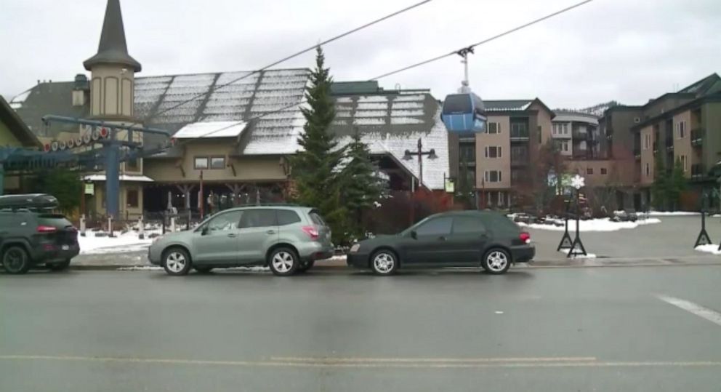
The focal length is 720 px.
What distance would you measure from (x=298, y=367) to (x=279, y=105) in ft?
151

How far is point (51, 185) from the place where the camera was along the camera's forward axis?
39.8m

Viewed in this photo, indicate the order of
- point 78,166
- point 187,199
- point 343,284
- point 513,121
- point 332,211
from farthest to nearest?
1. point 513,121
2. point 187,199
3. point 78,166
4. point 332,211
5. point 343,284

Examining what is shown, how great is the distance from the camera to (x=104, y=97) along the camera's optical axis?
45.8 metres

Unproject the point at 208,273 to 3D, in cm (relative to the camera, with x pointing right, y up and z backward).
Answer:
(-385, -196, -1823)

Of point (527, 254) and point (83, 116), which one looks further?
point (83, 116)

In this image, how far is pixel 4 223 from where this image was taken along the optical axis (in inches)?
728

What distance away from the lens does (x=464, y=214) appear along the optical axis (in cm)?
1739

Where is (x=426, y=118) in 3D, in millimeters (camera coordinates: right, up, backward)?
(4573, 5357, -49875)

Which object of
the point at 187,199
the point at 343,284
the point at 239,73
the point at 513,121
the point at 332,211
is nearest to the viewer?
the point at 343,284

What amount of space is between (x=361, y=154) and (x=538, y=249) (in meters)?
6.63

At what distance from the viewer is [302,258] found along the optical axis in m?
17.0

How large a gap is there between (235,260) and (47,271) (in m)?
5.74

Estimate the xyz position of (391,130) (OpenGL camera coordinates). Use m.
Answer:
(2.10, 4.46, -48.88)

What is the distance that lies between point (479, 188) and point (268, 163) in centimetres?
3294

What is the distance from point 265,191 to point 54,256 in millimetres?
18577

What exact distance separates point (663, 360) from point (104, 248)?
22.4 metres

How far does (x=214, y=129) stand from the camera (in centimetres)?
4959

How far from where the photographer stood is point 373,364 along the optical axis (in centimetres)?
757

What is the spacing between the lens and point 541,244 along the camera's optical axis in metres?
26.0

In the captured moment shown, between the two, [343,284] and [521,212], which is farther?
[521,212]

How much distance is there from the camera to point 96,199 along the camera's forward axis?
47531 mm
